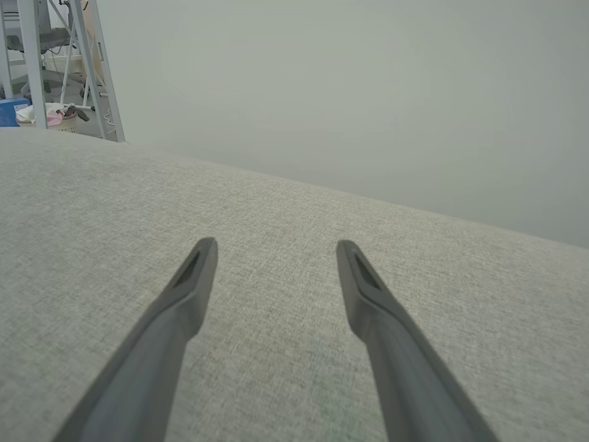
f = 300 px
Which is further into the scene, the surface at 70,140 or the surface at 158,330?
The surface at 70,140 is farther.
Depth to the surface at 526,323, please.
Looks like 0.149 m.
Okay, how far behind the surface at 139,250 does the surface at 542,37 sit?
By about 0.177 m.
